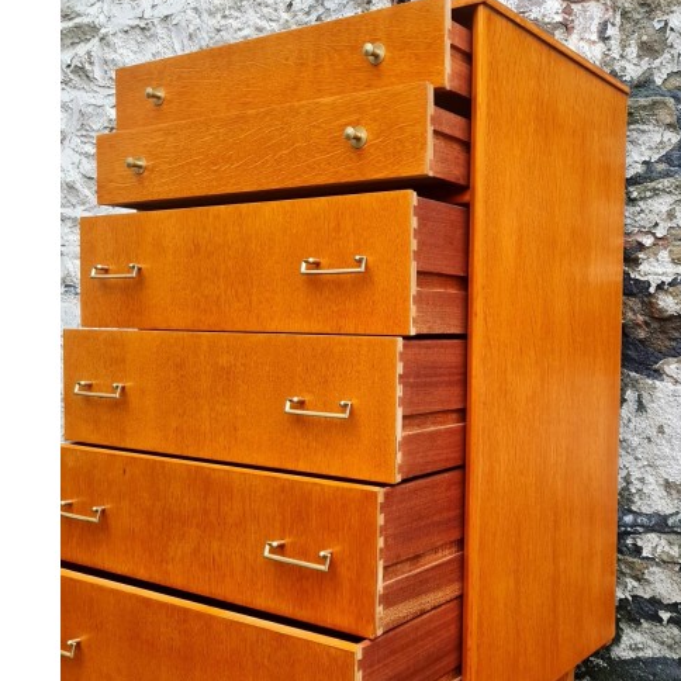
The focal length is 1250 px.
[request] how big is the teak drawer box near (266, 535) lengthwise
[reply] Somewhere around 1.9 feet.
